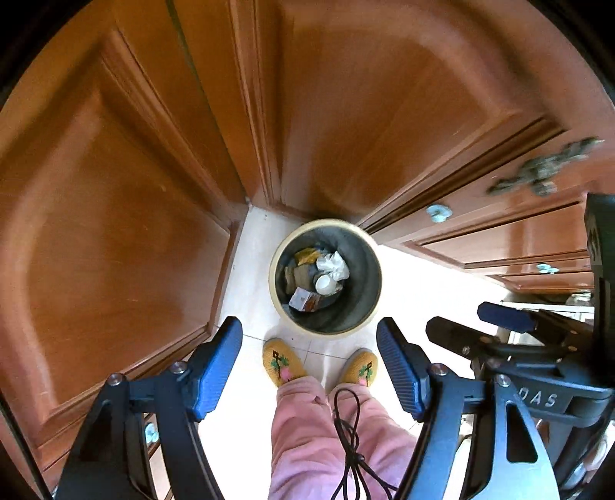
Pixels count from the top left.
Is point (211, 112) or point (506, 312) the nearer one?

I'd say point (506, 312).

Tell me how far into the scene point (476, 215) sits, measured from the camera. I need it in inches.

Around 11 inches.

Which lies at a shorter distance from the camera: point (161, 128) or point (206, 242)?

Point (161, 128) is nearer.

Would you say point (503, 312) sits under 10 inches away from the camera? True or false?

True

